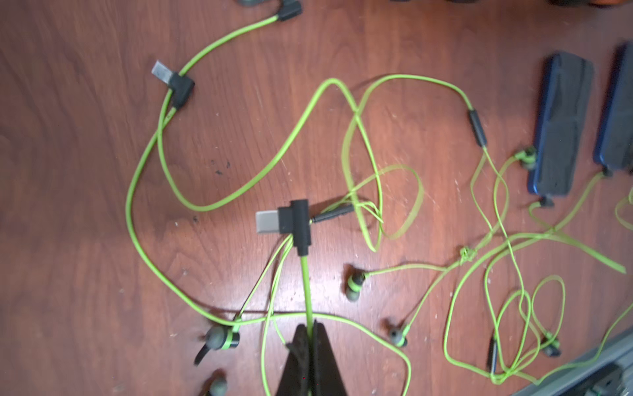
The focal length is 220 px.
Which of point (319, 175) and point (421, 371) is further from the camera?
point (421, 371)

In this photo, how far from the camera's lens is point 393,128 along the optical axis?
0.195 m

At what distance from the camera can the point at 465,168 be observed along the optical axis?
0.740 feet

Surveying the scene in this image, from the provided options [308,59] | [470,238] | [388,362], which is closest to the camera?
[308,59]

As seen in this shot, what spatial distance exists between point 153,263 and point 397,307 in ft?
0.677

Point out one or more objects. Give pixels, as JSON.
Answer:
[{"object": "green cable", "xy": [305, 284]}]

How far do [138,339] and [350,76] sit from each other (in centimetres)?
23.6

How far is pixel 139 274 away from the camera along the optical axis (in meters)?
0.145

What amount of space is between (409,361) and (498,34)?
1.059 ft

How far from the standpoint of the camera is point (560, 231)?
11.26 inches

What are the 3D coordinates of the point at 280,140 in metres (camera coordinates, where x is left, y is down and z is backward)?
(0.023, -0.044, -0.165)

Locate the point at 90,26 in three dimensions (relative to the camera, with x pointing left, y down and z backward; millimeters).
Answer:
(128, -96, -128)

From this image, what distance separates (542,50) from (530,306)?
284mm

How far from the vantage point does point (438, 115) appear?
0.209m

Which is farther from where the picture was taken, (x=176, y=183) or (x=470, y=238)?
(x=470, y=238)

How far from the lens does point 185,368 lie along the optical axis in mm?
159

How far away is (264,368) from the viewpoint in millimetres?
177

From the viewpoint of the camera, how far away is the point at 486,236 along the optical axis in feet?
0.799
